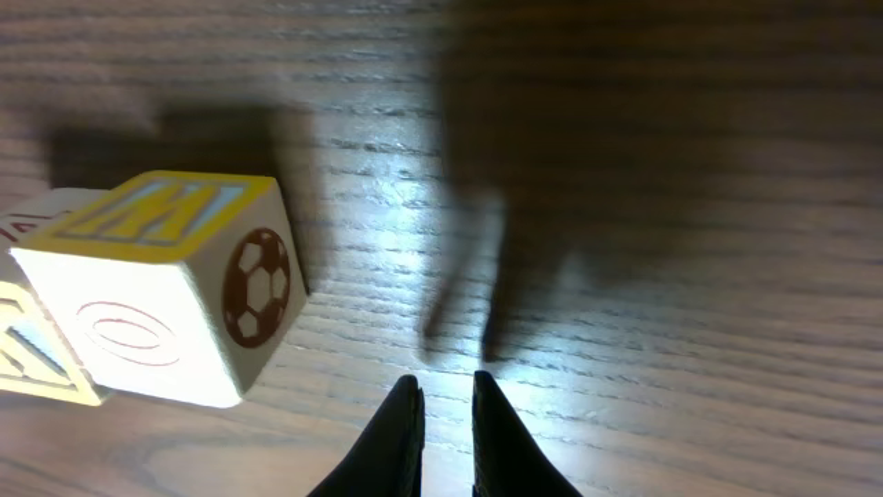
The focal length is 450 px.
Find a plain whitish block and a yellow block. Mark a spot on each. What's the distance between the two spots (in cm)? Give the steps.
Plain whitish block: pixel (163, 269), depth ≈ 6.2 cm
Yellow block: pixel (157, 216), depth ≈ 7.2 cm
Difference across the image ≈ 1.1 cm
Depth difference = 7.2 − 6.2 = 1.0 cm
Distance = √(difference across the image² + depth difference²) = √(1.1² + 1.0²) = 1.5 cm
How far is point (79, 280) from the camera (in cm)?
6.6
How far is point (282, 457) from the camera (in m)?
0.14
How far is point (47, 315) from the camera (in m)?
0.07
